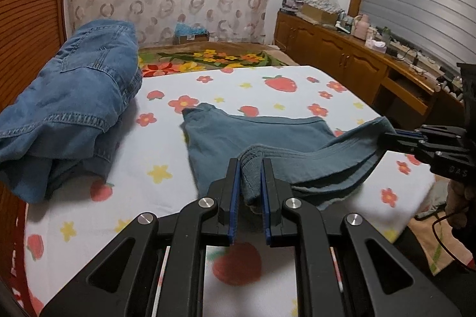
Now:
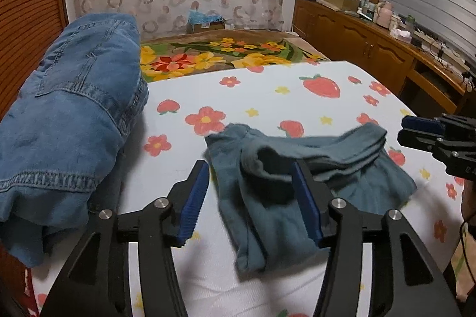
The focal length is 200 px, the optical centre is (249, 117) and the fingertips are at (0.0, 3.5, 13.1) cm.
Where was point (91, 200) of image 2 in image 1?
[97, 141]
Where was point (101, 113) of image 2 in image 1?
[113, 83]
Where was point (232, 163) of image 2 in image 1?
[200, 126]
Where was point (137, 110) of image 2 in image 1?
[134, 88]
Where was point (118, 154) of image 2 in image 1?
[118, 119]
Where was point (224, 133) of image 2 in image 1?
[195, 108]
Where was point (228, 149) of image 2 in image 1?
[198, 117]
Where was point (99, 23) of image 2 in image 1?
[108, 27]
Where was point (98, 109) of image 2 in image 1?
[111, 80]
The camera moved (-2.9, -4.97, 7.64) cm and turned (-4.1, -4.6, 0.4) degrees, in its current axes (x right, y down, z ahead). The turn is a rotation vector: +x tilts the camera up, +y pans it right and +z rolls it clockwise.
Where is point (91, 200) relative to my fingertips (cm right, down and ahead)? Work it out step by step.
In image 1: (97, 141)
Lens distortion: too large to triangulate
Depth ≈ 11.5 cm
Right of the camera ≈ -13.0 cm
Down from the camera ≈ 6.8 cm
Offset = (right, down, depth) − fingertips = (-13.0, 6.8, 11.5) − (0.0, 3.5, 13.1) = (-13.0, 3.3, -1.6) cm
Between the fingers? no
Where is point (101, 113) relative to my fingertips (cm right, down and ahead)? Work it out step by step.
In image 1: (113, 83)
Lens distortion: too large to triangulate
Depth ≈ 12.4 cm
Right of the camera ≈ -11.5 cm
Down from the camera ≈ -0.4 cm
Offset = (right, down, depth) − fingertips = (-11.5, -0.4, 12.4) − (0.0, 3.5, 13.1) = (-11.5, -3.9, -0.7) cm
Between the fingers? no
